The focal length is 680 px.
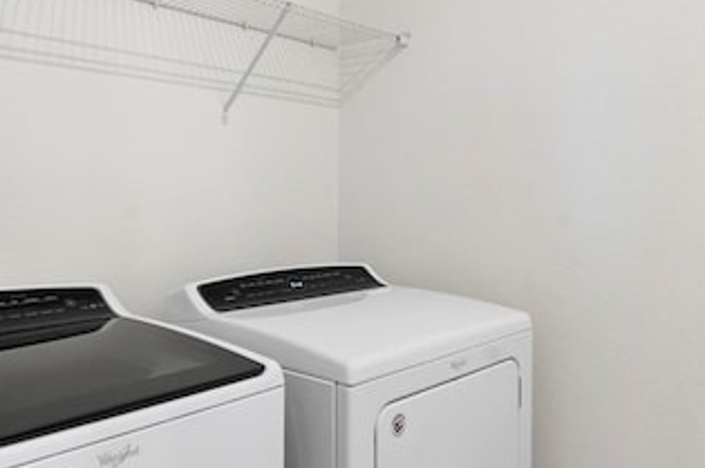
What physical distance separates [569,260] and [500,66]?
65 cm

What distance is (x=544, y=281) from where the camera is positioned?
207 cm

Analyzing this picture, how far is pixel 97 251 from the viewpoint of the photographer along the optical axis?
1898 millimetres

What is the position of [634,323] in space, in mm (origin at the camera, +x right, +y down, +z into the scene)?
(792, 248, 1899)

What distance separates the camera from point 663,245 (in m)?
1.83

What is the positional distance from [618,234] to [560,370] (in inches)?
17.8

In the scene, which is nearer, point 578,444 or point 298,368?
point 298,368

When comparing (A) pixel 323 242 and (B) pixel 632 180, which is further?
(A) pixel 323 242

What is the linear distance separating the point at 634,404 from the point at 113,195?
1571 millimetres

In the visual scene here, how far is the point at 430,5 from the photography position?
2306 mm

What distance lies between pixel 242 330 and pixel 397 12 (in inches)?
53.0

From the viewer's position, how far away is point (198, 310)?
5.77 feet

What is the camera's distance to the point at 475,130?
7.23 ft

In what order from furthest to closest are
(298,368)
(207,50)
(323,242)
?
(323,242)
(207,50)
(298,368)

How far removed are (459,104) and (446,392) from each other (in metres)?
1.02

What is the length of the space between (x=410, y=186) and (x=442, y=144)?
0.19m

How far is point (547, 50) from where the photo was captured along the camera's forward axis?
2.03m

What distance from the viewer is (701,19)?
173 centimetres

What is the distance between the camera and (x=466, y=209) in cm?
224

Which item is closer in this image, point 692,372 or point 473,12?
point 692,372

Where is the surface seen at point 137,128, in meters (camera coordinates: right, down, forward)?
(-0.61, -0.31, 1.97)

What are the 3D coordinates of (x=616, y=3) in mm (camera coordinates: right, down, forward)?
(752, -657, 1877)

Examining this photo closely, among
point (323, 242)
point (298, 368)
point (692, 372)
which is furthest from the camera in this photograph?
point (323, 242)
